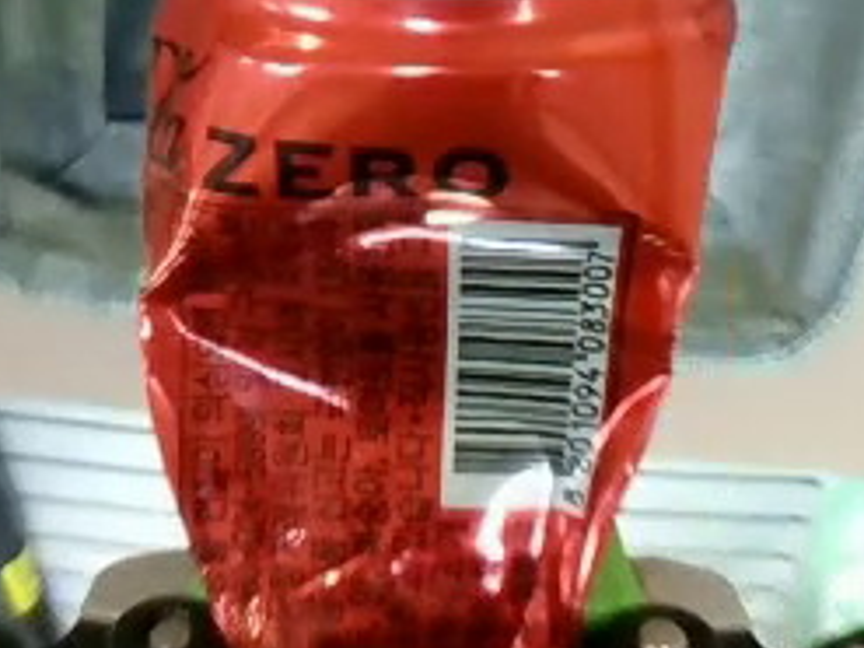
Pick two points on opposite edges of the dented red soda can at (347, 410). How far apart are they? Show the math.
Actual span ≈ 4.1 cm
Opposite edges: (153, 399), (649, 429)
Span in the image = √((649 - 153)² + (429 - 399)²) = 497 px
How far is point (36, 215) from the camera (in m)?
0.41
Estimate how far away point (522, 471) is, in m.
0.10
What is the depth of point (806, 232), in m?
0.40
